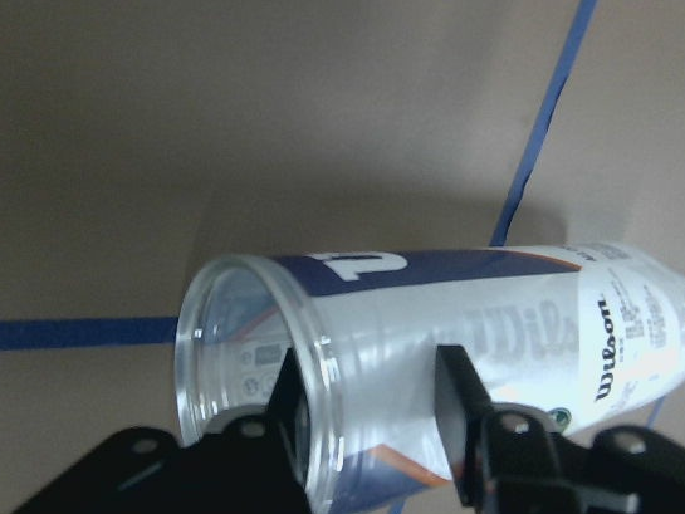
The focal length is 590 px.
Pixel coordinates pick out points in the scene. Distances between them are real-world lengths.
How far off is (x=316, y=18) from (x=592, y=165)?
0.173m

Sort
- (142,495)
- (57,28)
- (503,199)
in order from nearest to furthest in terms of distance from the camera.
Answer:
(142,495) → (57,28) → (503,199)

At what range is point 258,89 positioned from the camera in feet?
0.608

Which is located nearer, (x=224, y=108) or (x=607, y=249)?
(x=224, y=108)

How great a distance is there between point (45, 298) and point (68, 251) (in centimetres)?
1.7

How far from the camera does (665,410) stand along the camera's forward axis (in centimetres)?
47.1

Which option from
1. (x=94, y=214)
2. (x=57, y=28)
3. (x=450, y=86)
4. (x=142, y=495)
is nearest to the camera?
(x=142, y=495)

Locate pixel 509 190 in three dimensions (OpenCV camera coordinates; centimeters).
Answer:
(7.6, -3.0, 26.8)

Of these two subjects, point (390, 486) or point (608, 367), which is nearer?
point (390, 486)

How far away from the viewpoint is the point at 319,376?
0.135m

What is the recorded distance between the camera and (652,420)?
0.464 metres

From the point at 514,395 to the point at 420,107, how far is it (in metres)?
0.110

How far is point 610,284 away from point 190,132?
0.155 metres

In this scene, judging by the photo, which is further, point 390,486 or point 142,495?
point 390,486

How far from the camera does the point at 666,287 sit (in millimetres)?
231

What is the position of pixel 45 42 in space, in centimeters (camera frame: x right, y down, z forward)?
(-7.7, -5.6, 15.0)

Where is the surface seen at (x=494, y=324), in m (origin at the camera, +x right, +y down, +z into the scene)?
(0.044, 0.020, 0.172)

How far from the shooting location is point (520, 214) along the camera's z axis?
10.97 inches

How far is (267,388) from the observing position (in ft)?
0.633

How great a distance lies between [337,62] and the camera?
196 mm

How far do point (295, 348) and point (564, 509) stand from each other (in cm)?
6.8

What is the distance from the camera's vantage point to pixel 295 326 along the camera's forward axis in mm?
137

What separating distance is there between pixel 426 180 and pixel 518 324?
8.3 cm
